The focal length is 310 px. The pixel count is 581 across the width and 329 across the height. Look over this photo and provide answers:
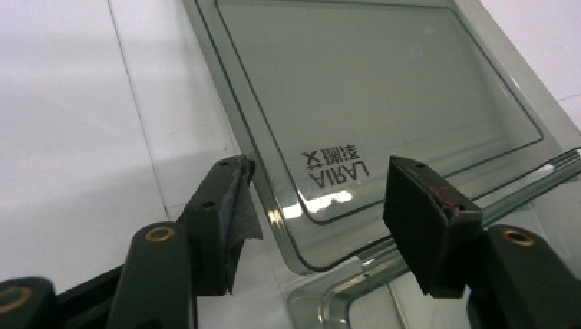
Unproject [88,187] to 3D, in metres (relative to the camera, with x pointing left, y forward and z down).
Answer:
(0.065, 0.098, 0.007)

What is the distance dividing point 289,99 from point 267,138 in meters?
0.026

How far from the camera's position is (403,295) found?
135 mm

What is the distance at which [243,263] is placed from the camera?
0.112 m

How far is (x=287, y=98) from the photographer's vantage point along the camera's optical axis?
13.7cm

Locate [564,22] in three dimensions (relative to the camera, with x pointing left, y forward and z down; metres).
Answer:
(-0.269, 0.307, -0.139)

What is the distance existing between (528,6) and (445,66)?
6.59 inches

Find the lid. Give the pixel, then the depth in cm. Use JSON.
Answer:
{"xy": [383, 79], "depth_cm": 16.8}

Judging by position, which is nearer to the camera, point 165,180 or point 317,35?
point 165,180

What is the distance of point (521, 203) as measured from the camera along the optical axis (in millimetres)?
115

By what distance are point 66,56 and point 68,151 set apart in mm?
35

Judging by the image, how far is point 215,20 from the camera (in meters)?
0.134

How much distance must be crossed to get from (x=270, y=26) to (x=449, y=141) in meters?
0.116

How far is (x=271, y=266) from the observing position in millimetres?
116

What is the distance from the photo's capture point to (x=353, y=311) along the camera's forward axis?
4.86 inches

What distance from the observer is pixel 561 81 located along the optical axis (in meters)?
0.270

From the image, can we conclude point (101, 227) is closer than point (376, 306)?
Yes

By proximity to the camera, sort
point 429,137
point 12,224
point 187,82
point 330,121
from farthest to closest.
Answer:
point 429,137, point 330,121, point 187,82, point 12,224
